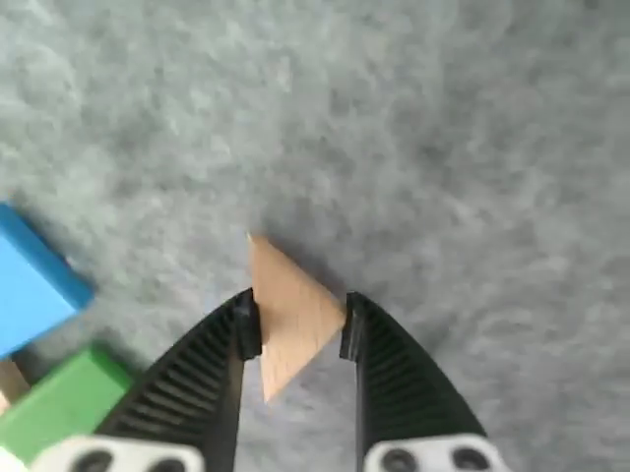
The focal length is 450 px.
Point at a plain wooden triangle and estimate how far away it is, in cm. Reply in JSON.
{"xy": [290, 296], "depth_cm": 11.0}
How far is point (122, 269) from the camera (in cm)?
12.2
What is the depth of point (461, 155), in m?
0.106
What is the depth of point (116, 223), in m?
0.117
